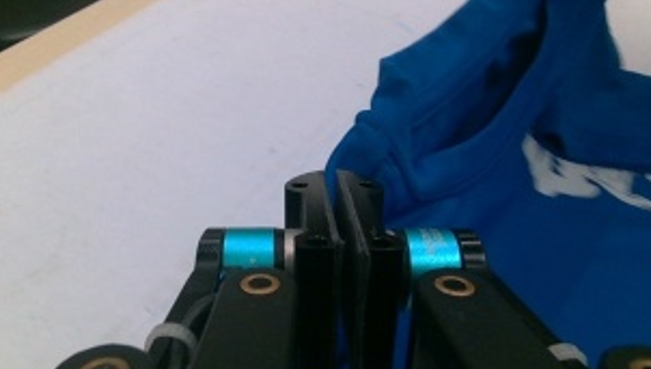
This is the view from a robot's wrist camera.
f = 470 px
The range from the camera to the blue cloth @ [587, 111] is 10 in.
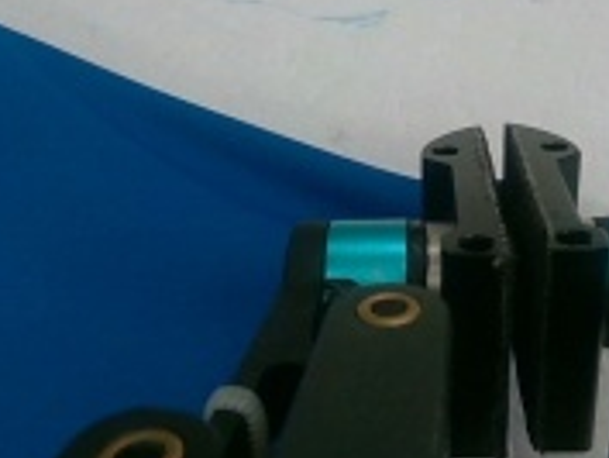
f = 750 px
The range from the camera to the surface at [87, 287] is 5 in.
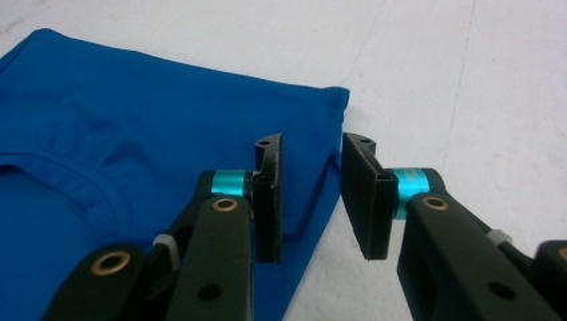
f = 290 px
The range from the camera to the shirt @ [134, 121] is 8 in.
